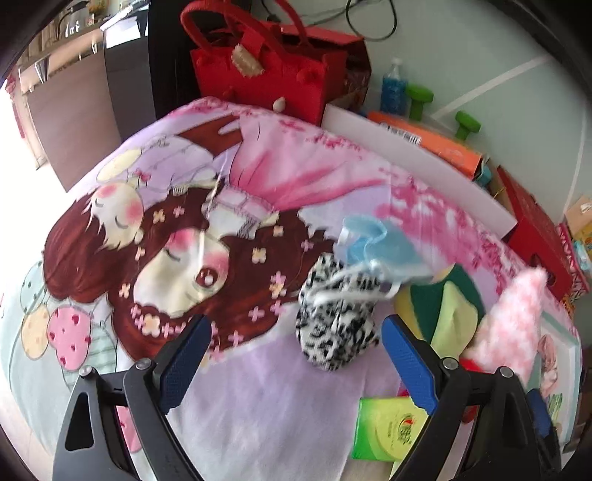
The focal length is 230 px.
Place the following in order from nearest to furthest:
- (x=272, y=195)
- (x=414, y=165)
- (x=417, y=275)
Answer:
(x=417, y=275)
(x=272, y=195)
(x=414, y=165)

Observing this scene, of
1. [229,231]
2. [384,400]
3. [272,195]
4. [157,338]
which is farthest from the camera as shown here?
[272,195]

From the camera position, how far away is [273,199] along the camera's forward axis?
22.9 centimetres

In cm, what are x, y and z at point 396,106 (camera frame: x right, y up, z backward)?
(26.2, 38.3, -45.5)

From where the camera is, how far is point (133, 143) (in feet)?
0.756

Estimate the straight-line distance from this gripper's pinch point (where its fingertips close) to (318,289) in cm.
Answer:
2.9

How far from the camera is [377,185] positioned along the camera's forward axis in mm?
273

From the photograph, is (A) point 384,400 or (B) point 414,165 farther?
(B) point 414,165

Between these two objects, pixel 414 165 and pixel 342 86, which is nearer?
pixel 414 165

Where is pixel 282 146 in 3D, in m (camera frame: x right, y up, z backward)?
(-0.017, 0.147, -0.284)

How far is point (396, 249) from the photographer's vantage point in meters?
0.172

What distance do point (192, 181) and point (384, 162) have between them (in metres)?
0.274

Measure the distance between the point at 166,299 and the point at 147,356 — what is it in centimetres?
4.9

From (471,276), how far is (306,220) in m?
0.220

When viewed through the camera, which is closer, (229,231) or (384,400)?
(384,400)

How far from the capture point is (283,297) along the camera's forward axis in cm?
17.4

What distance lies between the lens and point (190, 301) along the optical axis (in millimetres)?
161

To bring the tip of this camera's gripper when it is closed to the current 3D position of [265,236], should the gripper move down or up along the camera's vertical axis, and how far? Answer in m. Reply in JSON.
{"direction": "up", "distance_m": 0.051}

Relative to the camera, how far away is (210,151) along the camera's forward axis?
0.248 metres

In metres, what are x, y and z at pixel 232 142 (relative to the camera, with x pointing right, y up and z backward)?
(-0.083, 0.149, -0.268)

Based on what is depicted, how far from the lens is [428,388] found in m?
0.059

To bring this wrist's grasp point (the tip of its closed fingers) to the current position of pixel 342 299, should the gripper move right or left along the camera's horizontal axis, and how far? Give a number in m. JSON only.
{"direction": "right", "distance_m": 0.029}

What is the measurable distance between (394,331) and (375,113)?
440mm

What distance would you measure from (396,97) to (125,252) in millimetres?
636

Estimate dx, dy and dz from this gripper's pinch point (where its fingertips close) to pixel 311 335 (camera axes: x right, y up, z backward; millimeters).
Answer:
(11, -18, -13)

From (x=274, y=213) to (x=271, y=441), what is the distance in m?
0.196

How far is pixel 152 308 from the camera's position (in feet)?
0.498
